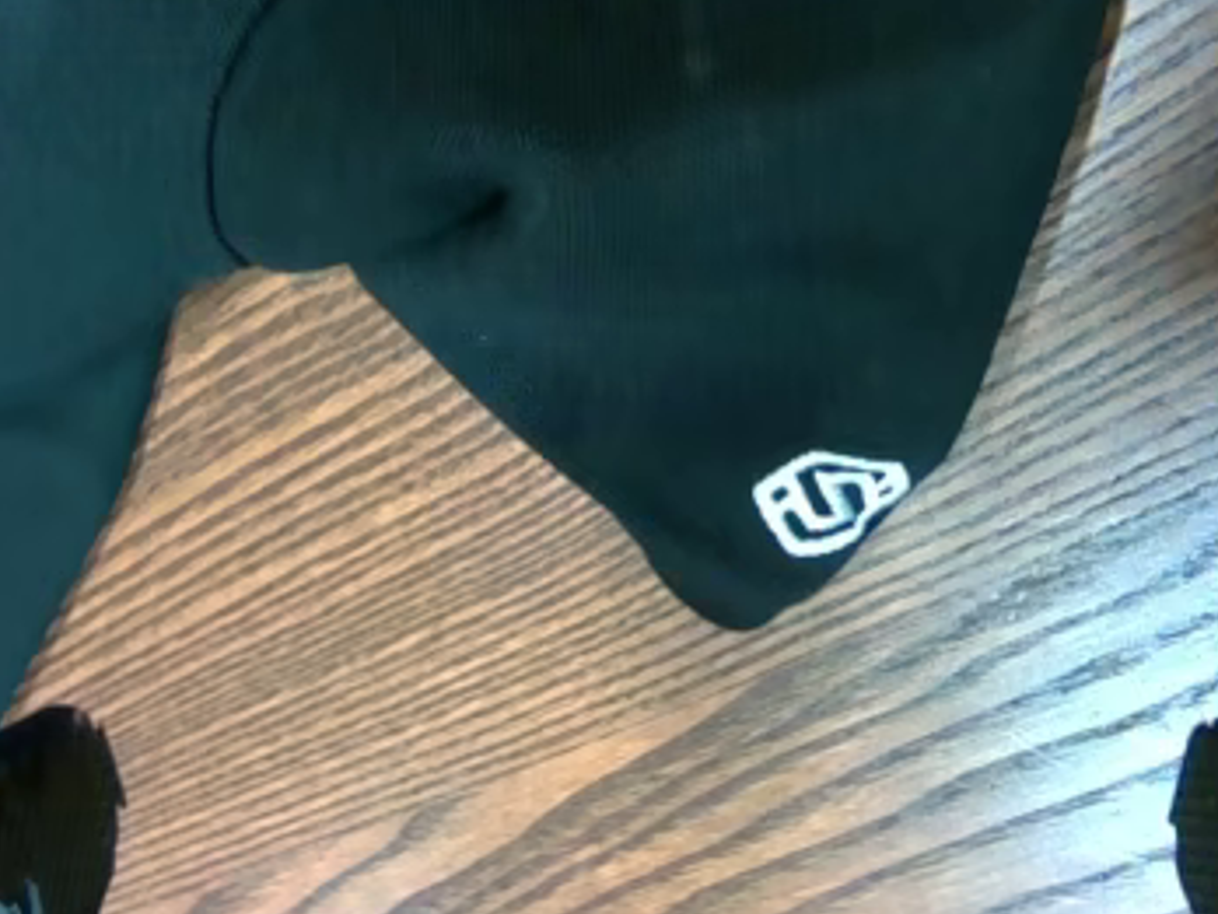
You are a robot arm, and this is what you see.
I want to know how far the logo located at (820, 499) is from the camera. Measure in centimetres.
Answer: 13.5 centimetres.
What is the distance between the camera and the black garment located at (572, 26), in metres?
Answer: 0.134 metres.
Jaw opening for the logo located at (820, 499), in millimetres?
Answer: 15 millimetres.
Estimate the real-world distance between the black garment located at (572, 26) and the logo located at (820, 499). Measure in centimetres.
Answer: 6.3 centimetres.
